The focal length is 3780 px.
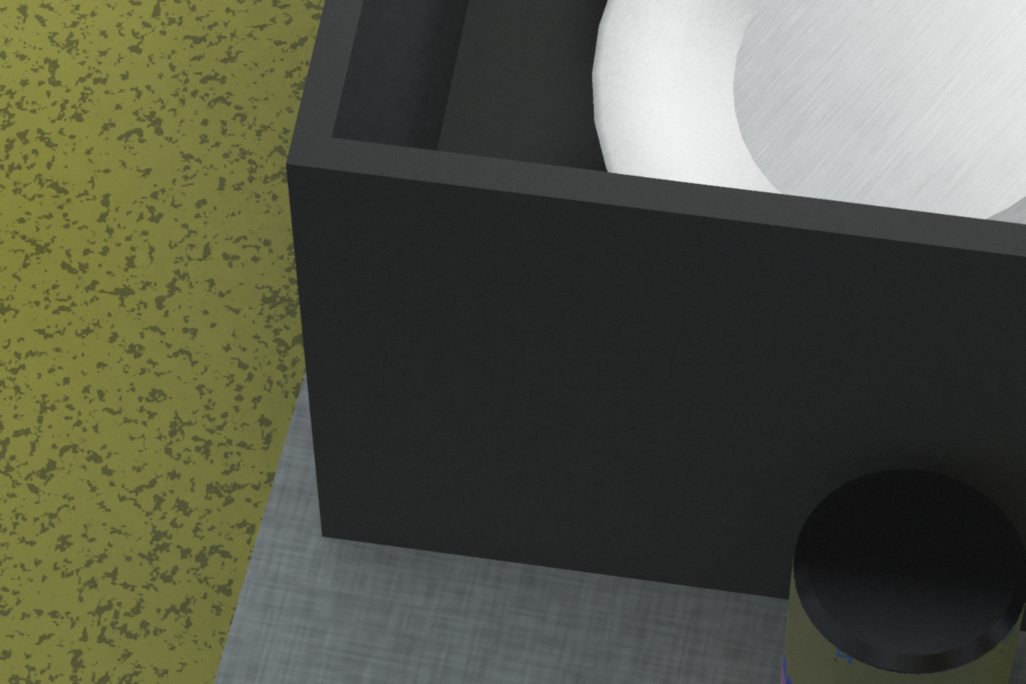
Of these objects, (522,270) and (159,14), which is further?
(159,14)

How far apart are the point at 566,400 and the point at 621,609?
0.11m

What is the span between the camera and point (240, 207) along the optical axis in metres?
1.40

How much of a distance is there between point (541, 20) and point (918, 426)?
12.10 inches

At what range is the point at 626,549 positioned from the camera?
1.29m

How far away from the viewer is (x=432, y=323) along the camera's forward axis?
119.6 centimetres

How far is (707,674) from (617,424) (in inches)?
4.35

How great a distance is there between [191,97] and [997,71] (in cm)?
31.0

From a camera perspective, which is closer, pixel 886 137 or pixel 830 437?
pixel 830 437

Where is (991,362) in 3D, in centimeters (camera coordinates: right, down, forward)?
(14.7, 0.6, 116.5)

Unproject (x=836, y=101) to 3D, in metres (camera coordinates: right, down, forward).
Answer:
(0.114, -0.085, 1.330)

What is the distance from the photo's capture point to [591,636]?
51.08 inches

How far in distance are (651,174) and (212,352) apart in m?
0.17

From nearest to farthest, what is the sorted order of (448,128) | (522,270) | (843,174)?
1. (522,270)
2. (843,174)
3. (448,128)

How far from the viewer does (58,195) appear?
1.40 metres

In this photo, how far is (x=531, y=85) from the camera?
142.5 cm

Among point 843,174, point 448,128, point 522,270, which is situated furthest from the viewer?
point 448,128

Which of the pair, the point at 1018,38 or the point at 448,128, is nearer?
the point at 1018,38

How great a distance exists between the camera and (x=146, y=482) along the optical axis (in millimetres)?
1334

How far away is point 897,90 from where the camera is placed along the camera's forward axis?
132.6cm

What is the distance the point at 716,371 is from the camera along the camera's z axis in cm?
119.3

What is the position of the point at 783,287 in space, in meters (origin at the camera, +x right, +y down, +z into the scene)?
(0.082, -0.016, 1.149)

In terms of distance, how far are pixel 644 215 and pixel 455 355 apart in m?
0.11
